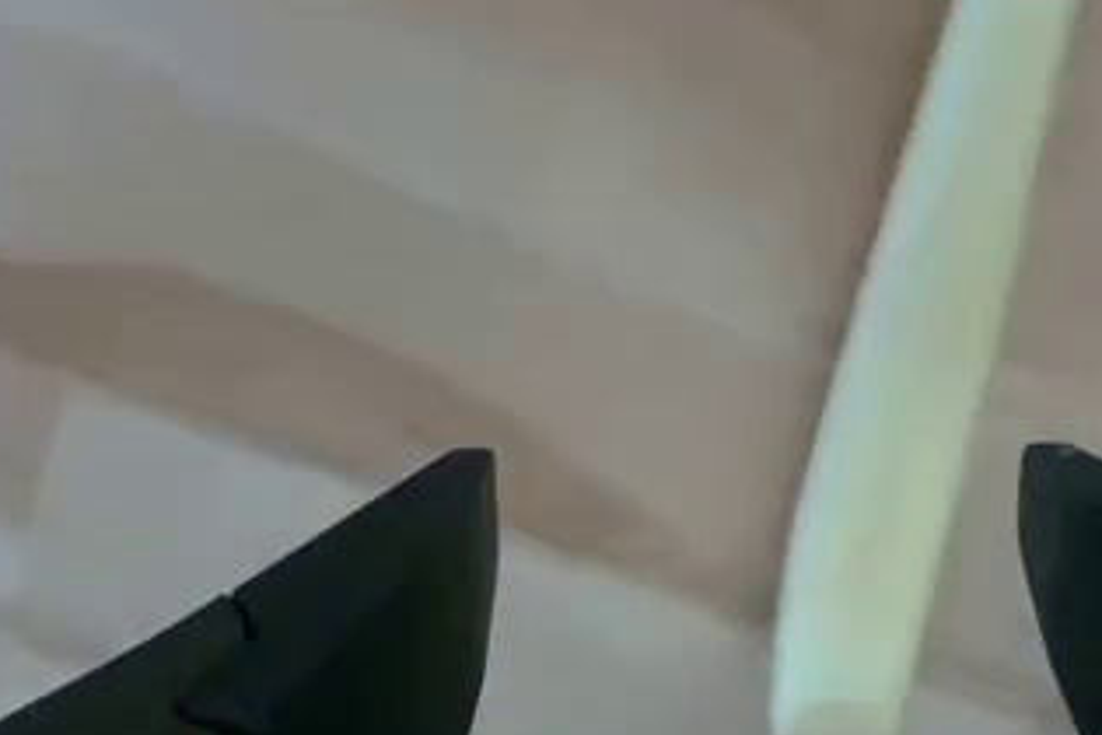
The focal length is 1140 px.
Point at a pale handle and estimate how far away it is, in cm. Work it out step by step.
Location: (879, 491)
Edges: (854, 310), (996, 346)
Span in pixels = √((996 − 854)² + (346 − 310)²) = 146 px
Real span ≈ 1.8 cm
Distance from the camera = focal length × real span ÷ span in pixels = 1140 × 1.8 ÷ 146 = 14.1 cm
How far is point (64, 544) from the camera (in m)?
0.156
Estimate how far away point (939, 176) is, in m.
0.120
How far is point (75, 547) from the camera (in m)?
0.156
